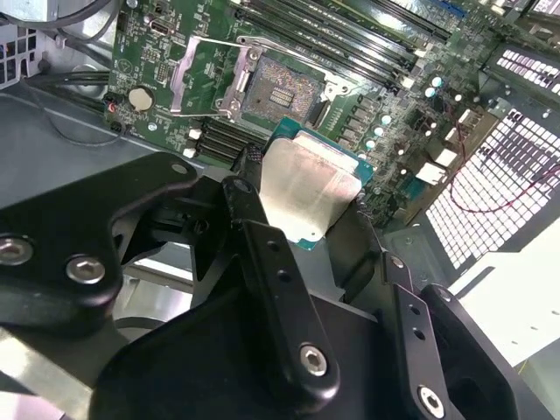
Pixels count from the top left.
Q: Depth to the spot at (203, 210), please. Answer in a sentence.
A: The z-distance from the camera to the spot at (203, 210) is 0.103 metres.
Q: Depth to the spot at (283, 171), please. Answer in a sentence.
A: The z-distance from the camera to the spot at (283, 171) is 0.138 metres.
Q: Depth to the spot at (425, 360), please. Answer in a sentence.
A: The z-distance from the camera to the spot at (425, 360) is 0.074 metres.
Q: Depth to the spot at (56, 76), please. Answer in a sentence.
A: The z-distance from the camera to the spot at (56, 76) is 0.301 metres.
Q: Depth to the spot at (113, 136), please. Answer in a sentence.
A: The z-distance from the camera to the spot at (113, 136) is 0.317 metres.
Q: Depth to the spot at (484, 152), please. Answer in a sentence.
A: The z-distance from the camera to the spot at (484, 152) is 0.279 metres.
